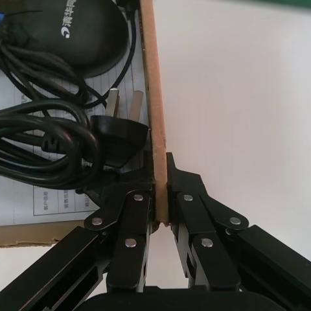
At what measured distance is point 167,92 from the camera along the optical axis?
0.31m

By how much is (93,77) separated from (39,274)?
0.14 metres

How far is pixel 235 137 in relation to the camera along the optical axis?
0.29 metres

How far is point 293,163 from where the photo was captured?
279mm

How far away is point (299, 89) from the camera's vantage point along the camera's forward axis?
0.939 ft

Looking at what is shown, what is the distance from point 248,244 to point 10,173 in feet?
0.40

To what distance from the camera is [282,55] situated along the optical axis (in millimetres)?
294

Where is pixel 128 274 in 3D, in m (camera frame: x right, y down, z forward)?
(-0.007, 0.032, 0.075)

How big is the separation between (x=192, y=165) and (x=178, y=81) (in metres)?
0.09

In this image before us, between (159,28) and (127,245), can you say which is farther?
(159,28)

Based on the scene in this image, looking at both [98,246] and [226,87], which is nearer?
[98,246]

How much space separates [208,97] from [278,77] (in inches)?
2.81

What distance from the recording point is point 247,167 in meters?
0.29

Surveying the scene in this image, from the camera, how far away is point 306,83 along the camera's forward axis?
0.29m

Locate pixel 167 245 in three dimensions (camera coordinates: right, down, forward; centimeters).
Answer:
(1.3, 9.4, 29.4)

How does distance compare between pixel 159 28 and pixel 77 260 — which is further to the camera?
pixel 159 28

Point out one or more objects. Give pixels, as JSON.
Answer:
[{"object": "black mouse", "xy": [60, 26]}]

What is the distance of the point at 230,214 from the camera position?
0.348ft
